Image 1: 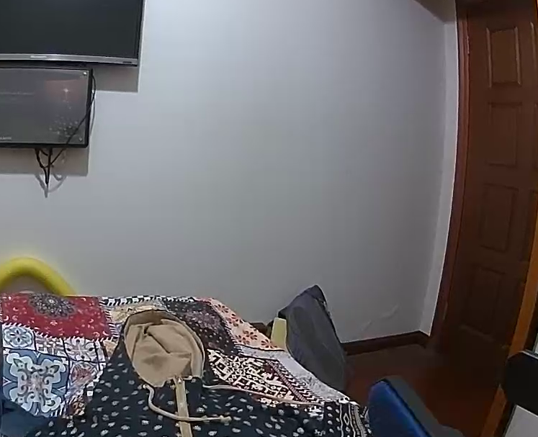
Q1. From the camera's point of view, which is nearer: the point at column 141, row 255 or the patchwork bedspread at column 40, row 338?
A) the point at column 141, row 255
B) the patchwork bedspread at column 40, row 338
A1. B

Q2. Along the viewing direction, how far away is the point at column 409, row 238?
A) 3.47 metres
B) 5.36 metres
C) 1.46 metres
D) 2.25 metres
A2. D

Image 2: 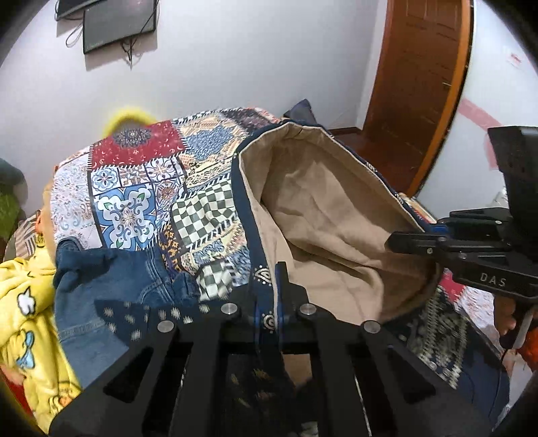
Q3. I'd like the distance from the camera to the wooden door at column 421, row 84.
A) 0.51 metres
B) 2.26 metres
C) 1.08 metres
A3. C

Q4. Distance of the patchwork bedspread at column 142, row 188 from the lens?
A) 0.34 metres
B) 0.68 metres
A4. A

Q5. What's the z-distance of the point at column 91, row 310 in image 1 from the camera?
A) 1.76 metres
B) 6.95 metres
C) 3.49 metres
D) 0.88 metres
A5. D

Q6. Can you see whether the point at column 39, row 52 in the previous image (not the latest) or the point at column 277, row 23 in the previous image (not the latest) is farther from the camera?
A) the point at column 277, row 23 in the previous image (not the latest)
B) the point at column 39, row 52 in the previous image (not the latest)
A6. A

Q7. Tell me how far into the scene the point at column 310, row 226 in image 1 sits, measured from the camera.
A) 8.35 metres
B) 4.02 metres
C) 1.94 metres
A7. C

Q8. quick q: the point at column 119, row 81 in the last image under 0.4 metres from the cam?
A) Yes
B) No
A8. B

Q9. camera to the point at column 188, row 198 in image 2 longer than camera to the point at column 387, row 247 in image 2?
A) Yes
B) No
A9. A

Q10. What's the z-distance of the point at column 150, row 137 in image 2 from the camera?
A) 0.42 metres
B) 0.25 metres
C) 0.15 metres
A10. A

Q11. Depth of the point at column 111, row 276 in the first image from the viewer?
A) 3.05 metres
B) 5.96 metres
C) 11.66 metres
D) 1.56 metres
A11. D

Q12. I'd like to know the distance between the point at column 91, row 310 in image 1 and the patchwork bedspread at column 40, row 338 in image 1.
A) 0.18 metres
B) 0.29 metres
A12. A

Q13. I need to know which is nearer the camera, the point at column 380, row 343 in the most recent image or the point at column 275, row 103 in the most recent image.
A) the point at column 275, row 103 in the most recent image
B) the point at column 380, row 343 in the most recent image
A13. B

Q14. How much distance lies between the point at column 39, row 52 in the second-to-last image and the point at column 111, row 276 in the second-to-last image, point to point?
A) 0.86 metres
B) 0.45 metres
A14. A

